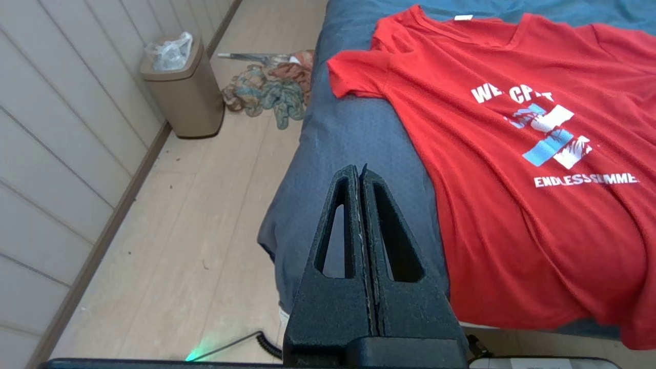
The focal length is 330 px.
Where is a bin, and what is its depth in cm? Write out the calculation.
Location: (184, 91)
Endpoints: (159, 106), (215, 80)
Size in pixels = sqrt((215 - 159)**2 + (106 - 80)**2) = 62 px
Physical size ~ 22.8 cm
Depth = focal length * physical size / size in pixels = 330 * 22.8 / 62 = 121.4 cm
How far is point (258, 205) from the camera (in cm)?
114.5
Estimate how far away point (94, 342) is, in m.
0.922
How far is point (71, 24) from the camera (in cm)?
87.1
